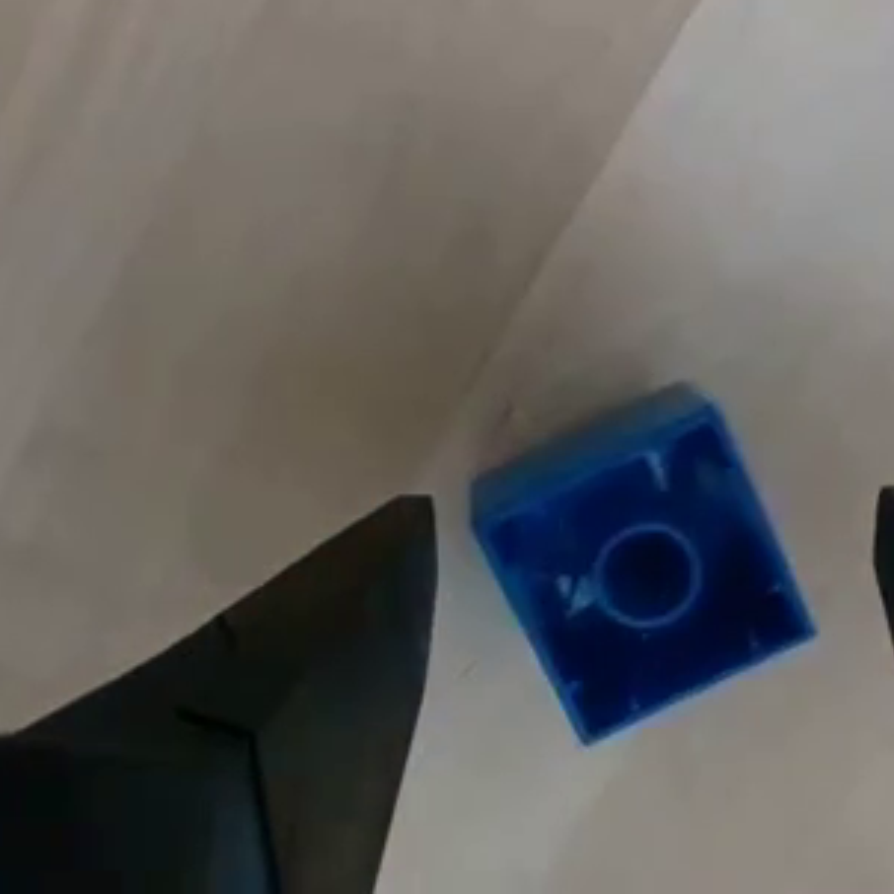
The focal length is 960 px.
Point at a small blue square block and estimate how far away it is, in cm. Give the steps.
Location: (629, 543)
Endpoints: (519, 616), (756, 502)
Apparent size = √((756 − 519)² + (616 − 502)²) = 263 px
True size ≈ 3.1 cm
Depth = focal length × true size / apparent size = 960 × 3.1 / 263 = 11.3 cm
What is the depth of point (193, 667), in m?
0.066
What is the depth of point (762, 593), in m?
0.114
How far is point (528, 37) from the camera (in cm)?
12.3
